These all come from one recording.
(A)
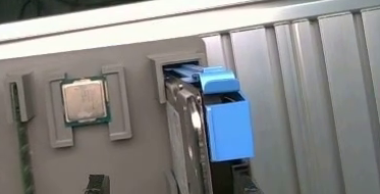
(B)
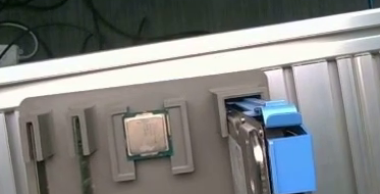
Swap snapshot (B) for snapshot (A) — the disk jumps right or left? left
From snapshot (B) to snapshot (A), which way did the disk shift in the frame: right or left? left
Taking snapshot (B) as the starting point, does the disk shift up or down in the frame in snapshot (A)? up
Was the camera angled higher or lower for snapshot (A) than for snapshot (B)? lower
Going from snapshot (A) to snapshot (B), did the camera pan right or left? left
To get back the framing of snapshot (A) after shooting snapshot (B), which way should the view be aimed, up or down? down
